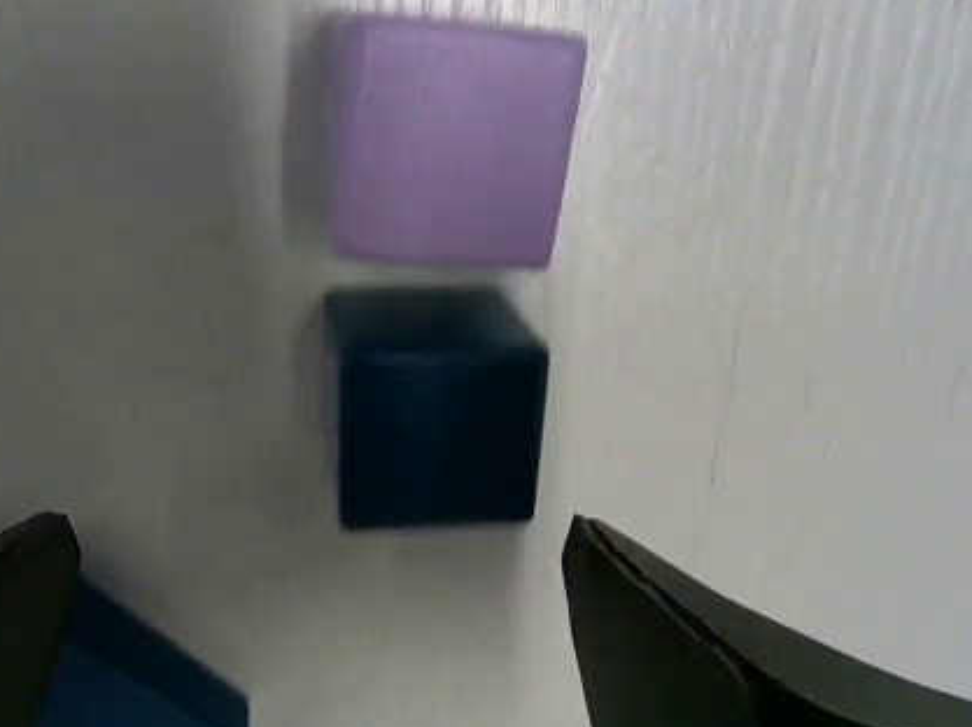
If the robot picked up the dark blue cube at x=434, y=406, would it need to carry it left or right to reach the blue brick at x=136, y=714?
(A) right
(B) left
B
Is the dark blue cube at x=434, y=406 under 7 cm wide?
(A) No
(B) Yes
B
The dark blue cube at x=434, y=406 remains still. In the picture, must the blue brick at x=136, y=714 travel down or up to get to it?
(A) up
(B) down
A
